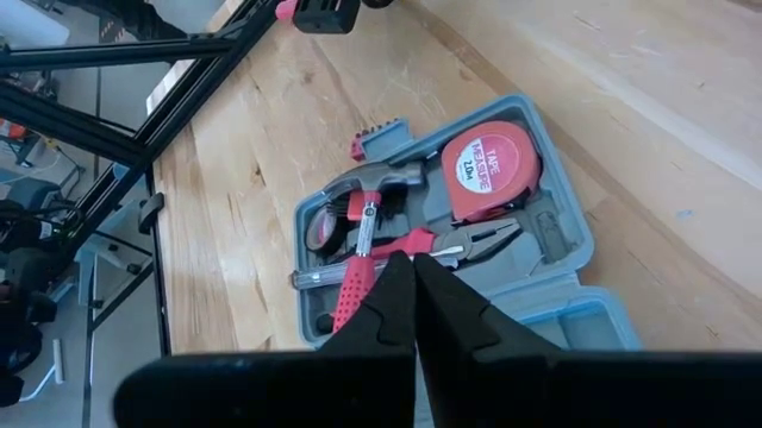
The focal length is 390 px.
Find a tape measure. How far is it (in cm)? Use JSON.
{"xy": [491, 159], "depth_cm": 24.1}
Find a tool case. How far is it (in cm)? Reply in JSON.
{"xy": [525, 278], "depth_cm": 20.8}
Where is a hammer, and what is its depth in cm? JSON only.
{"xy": [372, 177], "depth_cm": 28.2}
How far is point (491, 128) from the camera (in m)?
0.249
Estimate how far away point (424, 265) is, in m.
0.096
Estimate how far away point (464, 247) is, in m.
0.238
